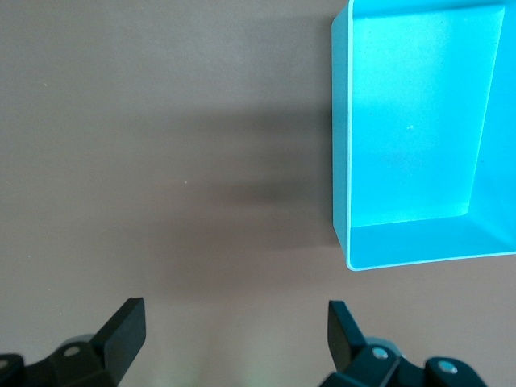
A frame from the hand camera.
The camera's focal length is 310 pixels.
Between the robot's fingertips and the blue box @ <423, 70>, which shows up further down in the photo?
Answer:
The robot's fingertips.
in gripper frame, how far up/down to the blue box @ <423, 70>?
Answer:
19.8 centimetres up.
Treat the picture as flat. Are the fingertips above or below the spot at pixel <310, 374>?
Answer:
Above.
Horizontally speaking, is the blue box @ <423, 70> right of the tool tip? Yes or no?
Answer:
Yes.
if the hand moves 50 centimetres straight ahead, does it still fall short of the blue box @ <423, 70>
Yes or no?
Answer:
No.
